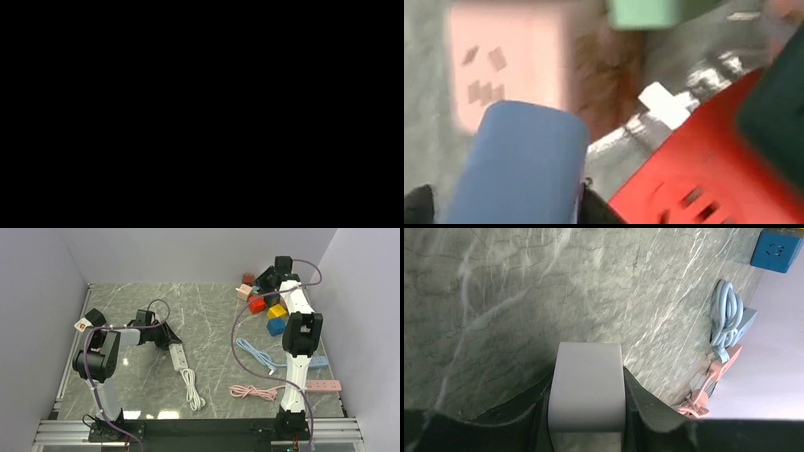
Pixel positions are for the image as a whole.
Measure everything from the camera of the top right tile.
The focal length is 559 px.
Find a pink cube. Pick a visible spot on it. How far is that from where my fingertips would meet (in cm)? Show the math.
Where the fingertips would meet: pixel (502, 202), depth ≈ 14.9 cm
Pink cube: pixel (519, 58), depth ≈ 20.0 cm
Ahead = object depth − fingertip depth = 20.0 − 14.9 = 5.1 cm
Right of the fingertips ≈ 0.4 cm
Down from the fingertips ≈ -4.5 cm
Straight-line distance = √(ahead² + right² + down²) = √(5.1² + 0.4² + (-4.5)²) = 6.8 cm
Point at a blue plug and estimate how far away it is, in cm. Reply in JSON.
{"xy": [509, 221], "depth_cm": 12.1}
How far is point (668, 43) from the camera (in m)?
0.223
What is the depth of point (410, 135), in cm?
34.7
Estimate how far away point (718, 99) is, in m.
0.167
